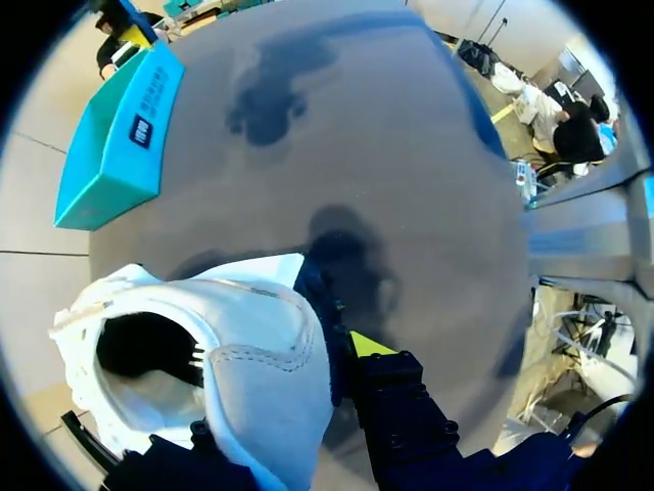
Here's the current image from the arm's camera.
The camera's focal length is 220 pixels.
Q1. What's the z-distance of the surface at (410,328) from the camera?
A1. 27.1cm

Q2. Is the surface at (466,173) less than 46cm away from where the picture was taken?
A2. Yes

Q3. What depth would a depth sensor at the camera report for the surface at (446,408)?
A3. 26.2cm

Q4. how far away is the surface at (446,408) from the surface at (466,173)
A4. 40.3cm

